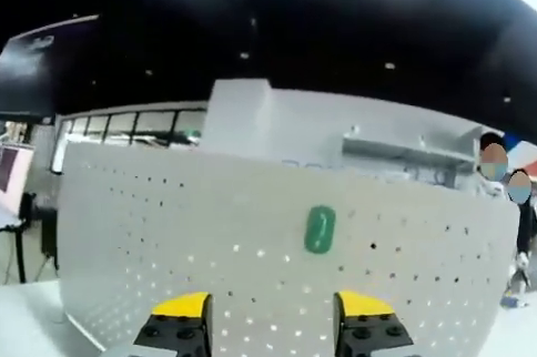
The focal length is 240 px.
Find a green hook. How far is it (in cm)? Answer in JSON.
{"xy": [320, 230], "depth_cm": 20.9}
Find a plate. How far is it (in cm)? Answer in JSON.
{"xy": [191, 243], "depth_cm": 23.8}
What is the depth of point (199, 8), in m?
1.810
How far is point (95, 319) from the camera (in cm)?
26.9
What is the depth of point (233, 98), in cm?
283.5
